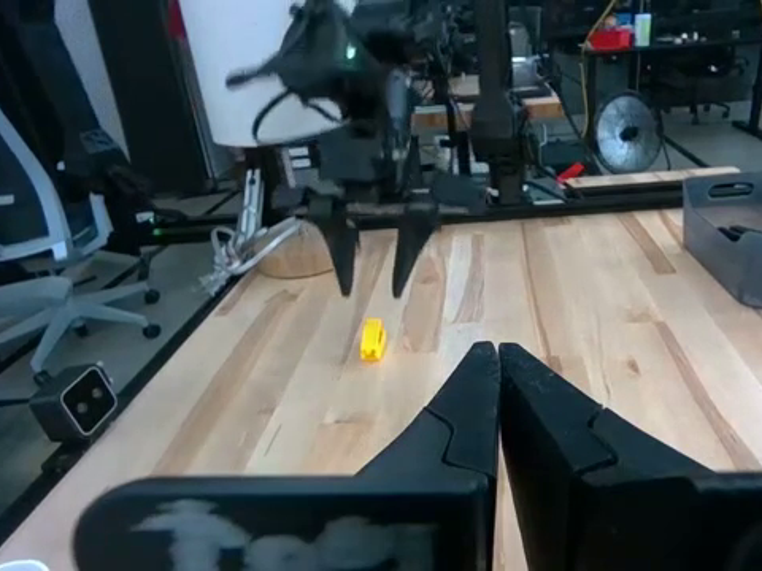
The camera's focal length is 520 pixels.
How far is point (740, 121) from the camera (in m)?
4.034
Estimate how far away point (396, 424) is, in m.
0.408
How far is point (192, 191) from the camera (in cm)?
374.5
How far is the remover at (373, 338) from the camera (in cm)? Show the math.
Physical span ≈ 4.2 cm
Edges: (373, 318), (373, 362)
Apparent span = 362 - 318 = 44 px
Distance = focal length * physical span / apparent span = 520 * 4.2 / 44 = 49.6 cm
